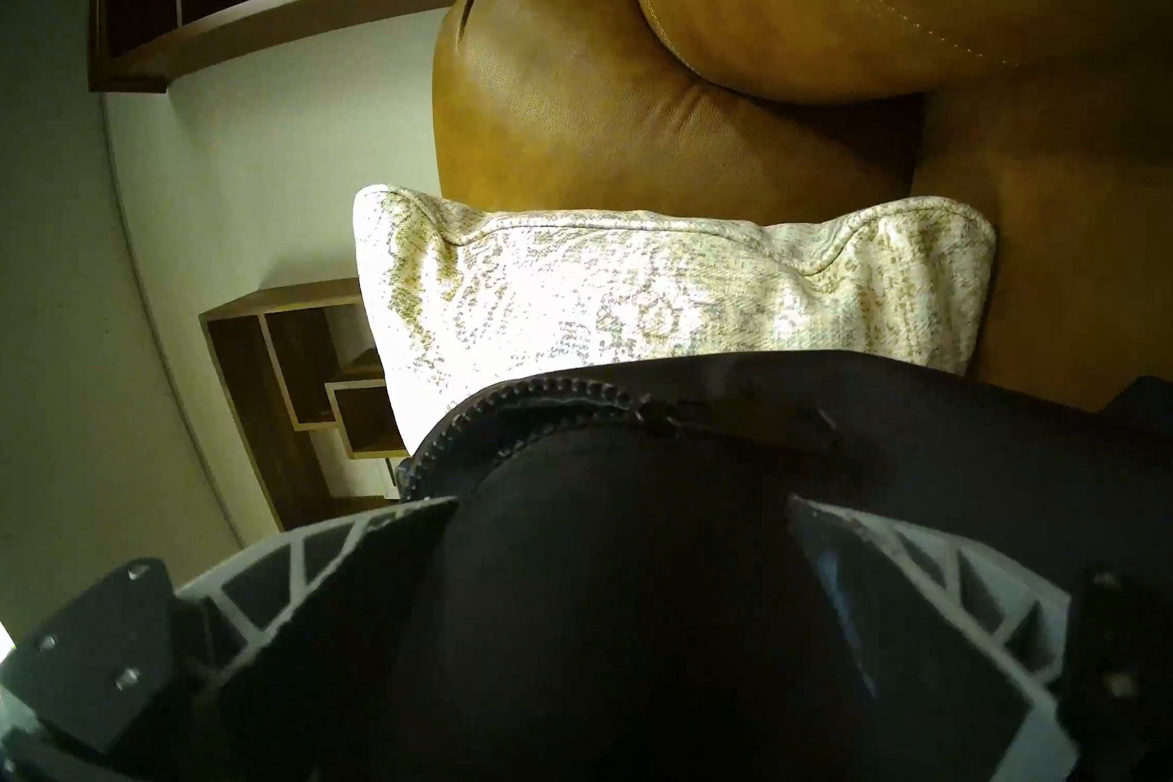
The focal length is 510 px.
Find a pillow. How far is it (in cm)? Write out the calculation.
Pixel: (478, 301)
Edge pixels: (368, 317), (977, 330)
Apparent size = √((977 − 368)² + (330 − 317)²) = 609 px
Real size ≈ 36.5 cm
Depth = focal length × real size / apparent size = 510 × 36.5 / 609 = 30.6 cm
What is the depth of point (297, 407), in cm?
147.4
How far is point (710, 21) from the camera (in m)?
0.295
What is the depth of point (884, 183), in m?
0.369
